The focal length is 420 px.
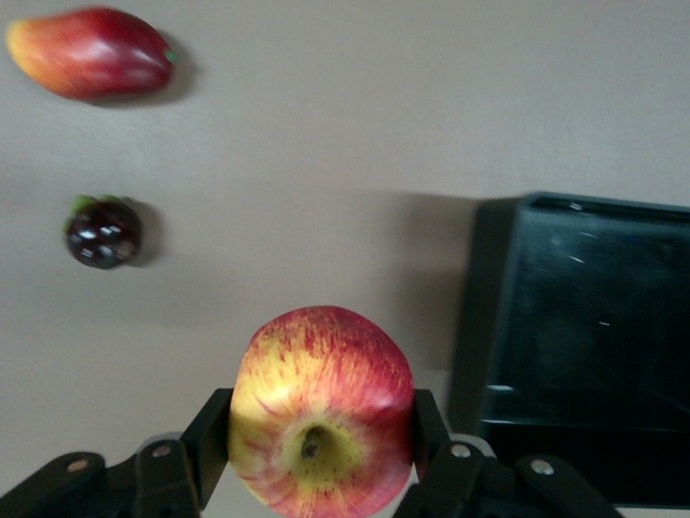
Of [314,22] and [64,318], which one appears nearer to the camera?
[314,22]

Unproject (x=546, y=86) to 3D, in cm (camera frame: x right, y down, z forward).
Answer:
(18.3, -16.3, 38.3)

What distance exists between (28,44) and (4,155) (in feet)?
0.371

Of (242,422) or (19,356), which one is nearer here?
(242,422)

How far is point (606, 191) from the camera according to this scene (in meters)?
0.408

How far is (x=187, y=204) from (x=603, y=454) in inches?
19.01

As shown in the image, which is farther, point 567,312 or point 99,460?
point 567,312

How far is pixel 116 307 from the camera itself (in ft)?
1.331

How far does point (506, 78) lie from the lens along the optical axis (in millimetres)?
380

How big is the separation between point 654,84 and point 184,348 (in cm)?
51.8

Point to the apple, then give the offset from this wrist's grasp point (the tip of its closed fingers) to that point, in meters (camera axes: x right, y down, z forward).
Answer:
(321, 416), offset (0.002, -0.015, -0.034)

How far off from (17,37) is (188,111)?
0.125 meters

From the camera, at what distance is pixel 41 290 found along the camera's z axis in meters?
0.398

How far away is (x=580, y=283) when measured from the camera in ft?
1.394

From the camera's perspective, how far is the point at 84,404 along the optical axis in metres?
0.426

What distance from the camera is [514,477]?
0.354 ft

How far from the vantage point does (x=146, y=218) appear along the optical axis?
15.33 inches

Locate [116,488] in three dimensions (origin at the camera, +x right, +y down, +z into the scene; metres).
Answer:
(-0.058, 0.056, 0.104)
